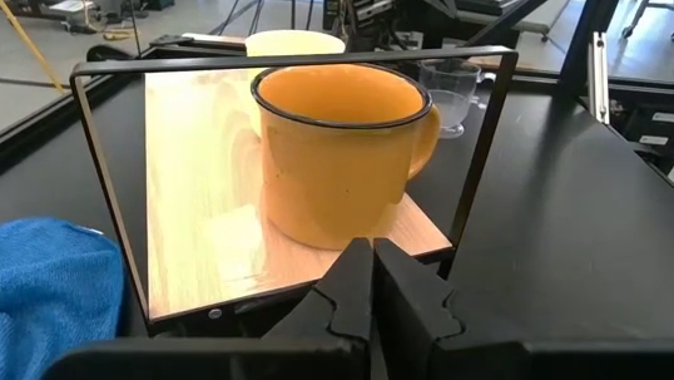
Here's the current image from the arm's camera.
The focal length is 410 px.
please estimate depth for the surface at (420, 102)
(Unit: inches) The surface at (420, 102) sits about 10in away.
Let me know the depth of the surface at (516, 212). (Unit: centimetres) That's 40cm.
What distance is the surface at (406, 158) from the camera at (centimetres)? 26cm from the camera.
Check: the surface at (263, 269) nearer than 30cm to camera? Yes
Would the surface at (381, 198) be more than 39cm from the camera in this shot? No
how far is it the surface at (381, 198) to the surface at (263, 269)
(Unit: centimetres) Roughly 9cm.
